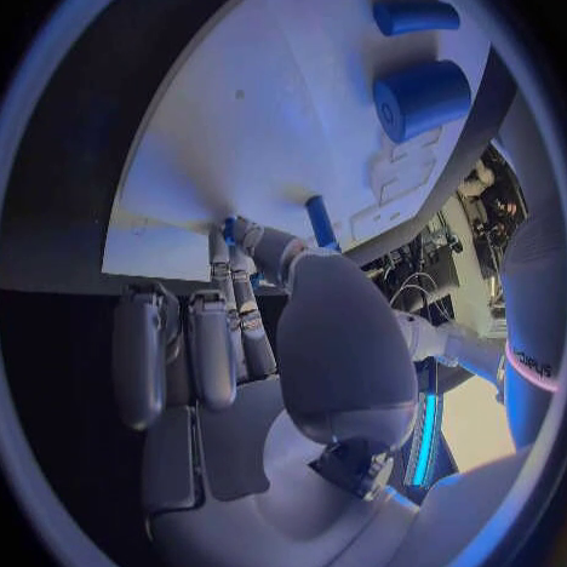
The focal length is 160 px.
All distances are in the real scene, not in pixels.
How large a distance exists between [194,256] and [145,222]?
75mm

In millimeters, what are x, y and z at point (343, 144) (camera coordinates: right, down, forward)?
(45, -83, 101)

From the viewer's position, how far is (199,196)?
9.9 cm

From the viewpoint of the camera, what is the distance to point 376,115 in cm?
8.1

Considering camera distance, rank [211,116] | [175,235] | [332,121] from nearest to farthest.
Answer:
1. [211,116]
2. [332,121]
3. [175,235]

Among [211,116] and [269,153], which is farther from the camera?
[269,153]

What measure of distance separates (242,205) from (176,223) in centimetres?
5.6

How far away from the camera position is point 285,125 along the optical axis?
79 millimetres

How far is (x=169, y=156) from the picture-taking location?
2.57 inches

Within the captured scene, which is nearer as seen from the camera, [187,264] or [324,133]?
[324,133]

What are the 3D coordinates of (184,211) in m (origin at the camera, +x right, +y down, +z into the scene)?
(-0.073, -0.043, 0.104)

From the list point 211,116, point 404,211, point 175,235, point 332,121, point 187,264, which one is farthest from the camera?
point 404,211

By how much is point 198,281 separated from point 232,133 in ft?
0.793

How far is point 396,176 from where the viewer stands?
12.2cm

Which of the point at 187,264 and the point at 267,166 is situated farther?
the point at 187,264

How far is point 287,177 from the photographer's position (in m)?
0.117

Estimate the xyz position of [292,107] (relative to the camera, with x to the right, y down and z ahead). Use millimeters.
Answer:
(5, -78, 70)

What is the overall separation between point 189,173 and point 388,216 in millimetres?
280

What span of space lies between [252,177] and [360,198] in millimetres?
137

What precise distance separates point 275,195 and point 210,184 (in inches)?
2.20

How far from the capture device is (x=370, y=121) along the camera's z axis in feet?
0.278

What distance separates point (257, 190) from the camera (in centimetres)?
11.8

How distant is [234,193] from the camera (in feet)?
0.362
